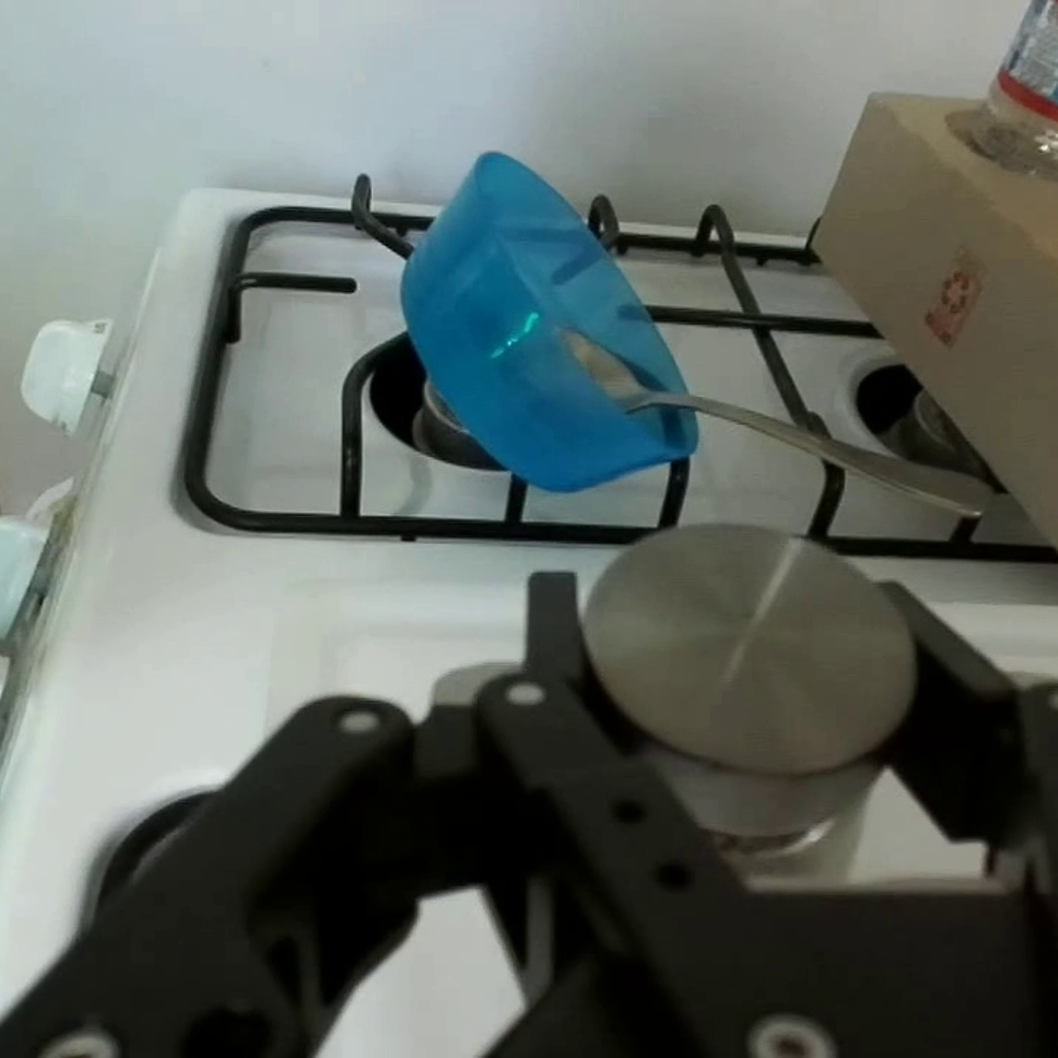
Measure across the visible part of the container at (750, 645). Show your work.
True size ≈ 4.7 cm
Opposite edges: (638, 544), (867, 789)
Size in the image = √((867 - 638)² + (789 - 544)²) = 335 px
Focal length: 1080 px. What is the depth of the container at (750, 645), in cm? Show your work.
Distance from the camera = focal length · true size / size in the image = 1080 · 4.7 / 335 = 15.2 cm
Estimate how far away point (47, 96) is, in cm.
55.6
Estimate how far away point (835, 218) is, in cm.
48.8
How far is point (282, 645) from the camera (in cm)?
27.4
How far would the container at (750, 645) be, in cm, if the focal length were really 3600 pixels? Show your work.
Distance from the camera = focal length · true size / size in the image = 3600 · 4.7 / 335 = 50.5 cm
